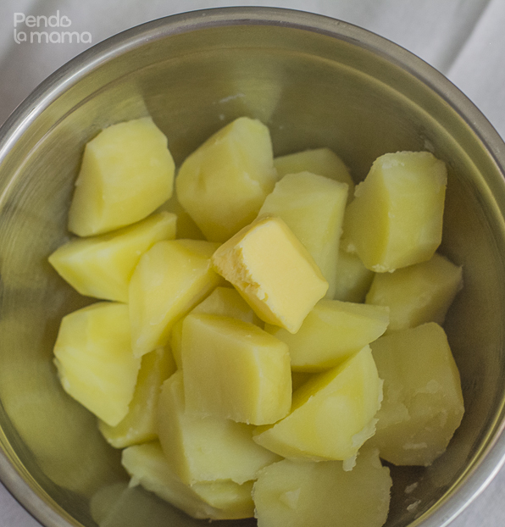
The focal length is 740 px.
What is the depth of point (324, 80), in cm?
27.9
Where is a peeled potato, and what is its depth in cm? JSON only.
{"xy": [121, 178], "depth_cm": 27.9}
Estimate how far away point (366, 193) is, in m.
0.278
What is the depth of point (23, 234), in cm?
27.7
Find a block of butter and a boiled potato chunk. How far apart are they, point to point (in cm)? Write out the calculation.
Block of butter: pixel (272, 272), depth ≈ 25.8 cm
Boiled potato chunk: pixel (416, 395), depth ≈ 26.9 cm
Gap across the image ≈ 6.9 cm
Depth gap = 26.9 - 25.8 = 1.1 cm
Total distance = √(gap across the image² + depth gap²) = √(6.9² + 1.1²) = 7.0 cm
